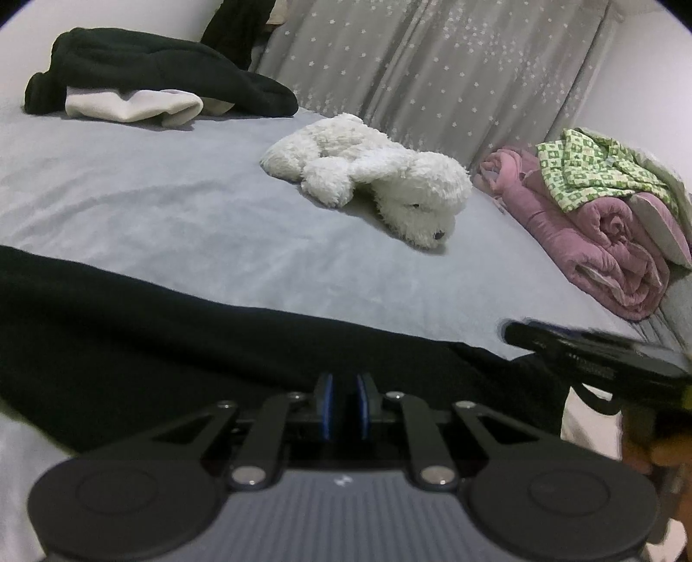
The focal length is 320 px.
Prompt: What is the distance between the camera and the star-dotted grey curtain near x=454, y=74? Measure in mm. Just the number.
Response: 1602

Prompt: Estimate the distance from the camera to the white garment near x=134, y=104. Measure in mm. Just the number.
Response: 351

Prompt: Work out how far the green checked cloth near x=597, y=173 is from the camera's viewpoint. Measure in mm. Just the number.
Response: 685

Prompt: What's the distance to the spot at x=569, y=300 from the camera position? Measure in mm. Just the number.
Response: 542

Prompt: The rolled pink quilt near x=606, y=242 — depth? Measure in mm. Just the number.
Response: 664

